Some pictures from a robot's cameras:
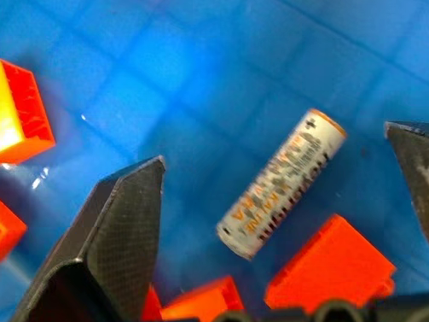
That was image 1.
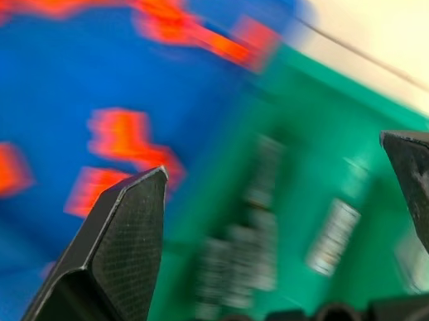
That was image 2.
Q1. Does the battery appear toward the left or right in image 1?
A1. right

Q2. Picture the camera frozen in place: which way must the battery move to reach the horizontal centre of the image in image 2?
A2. left

